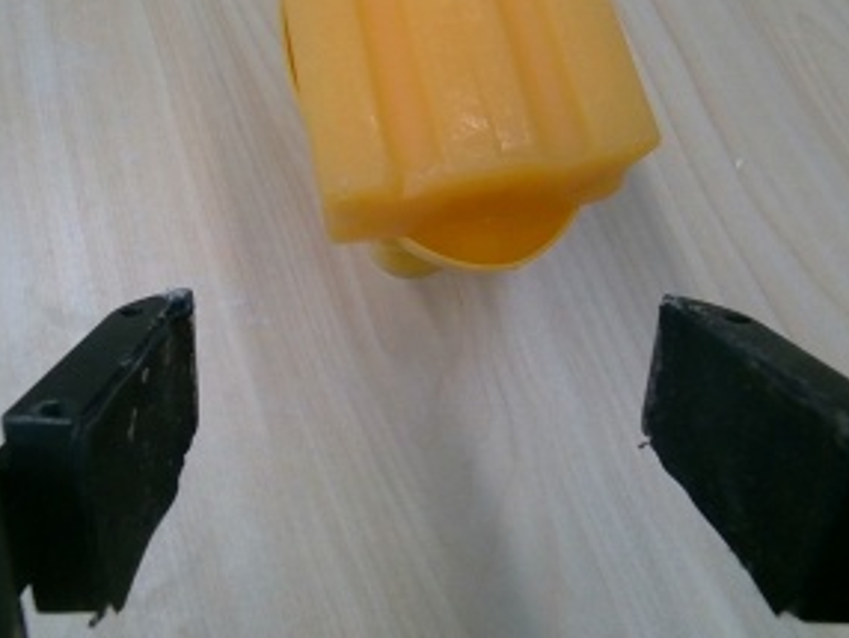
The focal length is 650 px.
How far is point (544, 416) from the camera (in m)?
0.199
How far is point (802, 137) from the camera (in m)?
0.229
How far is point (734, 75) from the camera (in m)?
0.237
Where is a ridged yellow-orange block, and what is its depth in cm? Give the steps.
Pixel: (476, 102)
Edges: (300, 105), (637, 76)
Apparent span = √((637 - 300)² + (105 - 76)²) = 338 px
Actual span ≈ 7.1 cm
Distance = focal length × actual span / apparent span = 650 × 7.1 / 338 = 13.7 cm
